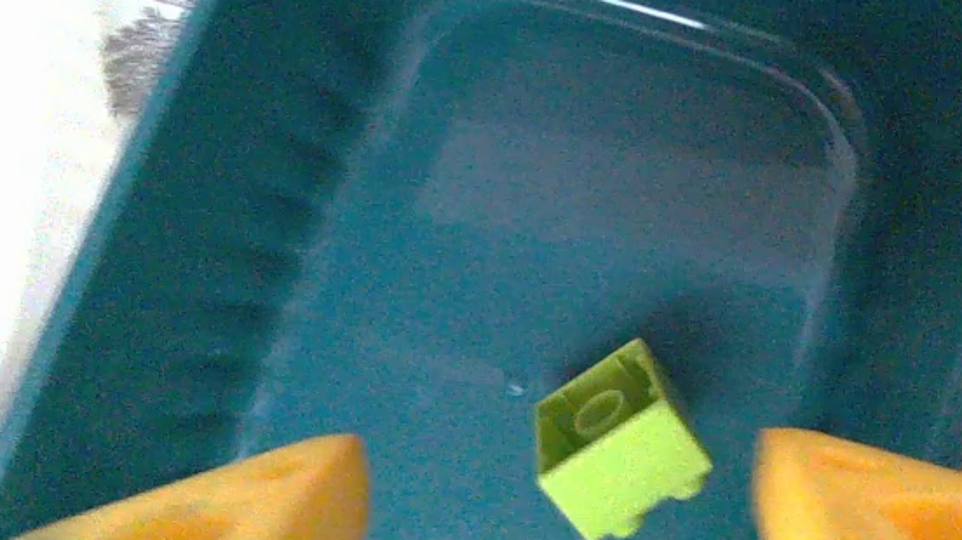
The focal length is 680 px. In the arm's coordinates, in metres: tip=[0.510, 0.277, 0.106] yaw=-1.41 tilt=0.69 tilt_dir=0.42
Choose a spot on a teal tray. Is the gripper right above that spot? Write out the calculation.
Teal tray: pixel (514, 138)
Going straight down, the gripper lands at: (606, 434)
Error right in the picture ~ -0.028 m
Error up in the picture ~ 0.076 m
Picture right, in the arm's axes = (cos(yaw), sin(yaw)) = (cos(-1.41), sin(-1.41)) = (0.160, -0.987)
Picture up, in the arm's axes = (-sin(yaw), cos(yaw)) = (0.987, 0.160)
Move = error right * picture right + error up * picture up = -0.028 * (0.160, -0.987) + 0.076 * (0.987, 0.160) = (0.071, 0.040) m
New position = tip + move = (0.510, 0.277) + (0.071, 0.040) = (0.581, 0.317) m
Length of the move = sqrt(0.071**2 + 0.040**2) = 0.081 m
Lined up (within 0.02 m)? 0.081 >= 0.02, so no
